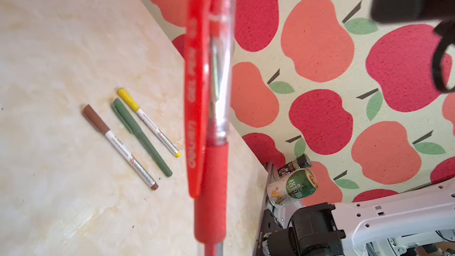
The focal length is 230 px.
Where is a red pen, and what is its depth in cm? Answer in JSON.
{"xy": [211, 6], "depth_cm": 5.2}
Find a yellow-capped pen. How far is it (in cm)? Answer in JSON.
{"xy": [122, 91], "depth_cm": 36.3}
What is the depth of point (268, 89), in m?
0.627
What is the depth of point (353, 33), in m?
0.513
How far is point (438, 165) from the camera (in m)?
0.579
